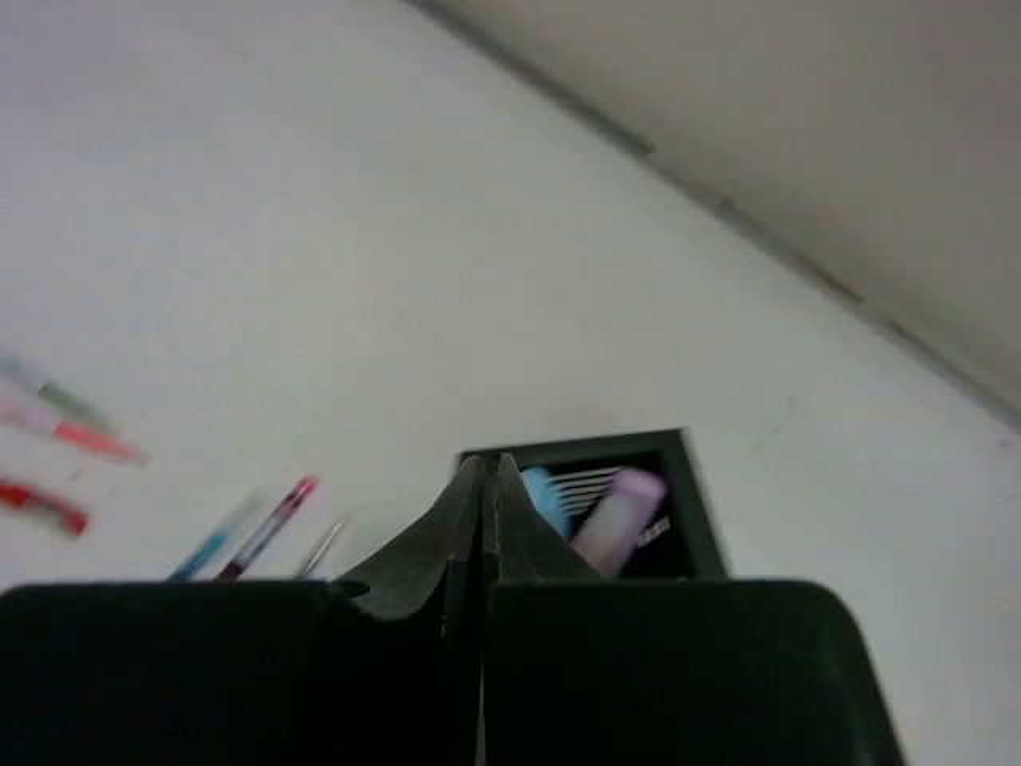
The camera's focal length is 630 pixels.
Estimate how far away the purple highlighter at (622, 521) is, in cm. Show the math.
True span ~ 2.1 cm
Opposite edges: (598, 506), (640, 533)
Span in pixels = sqrt((640 - 598)**2 + (533 - 506)**2) = 50 px
Distance from the camera = focal length * true span / span in pixels = 630 * 2.1 / 50 = 26.5 cm
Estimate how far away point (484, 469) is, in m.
0.132
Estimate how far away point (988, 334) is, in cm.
50.1
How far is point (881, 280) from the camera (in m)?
0.531
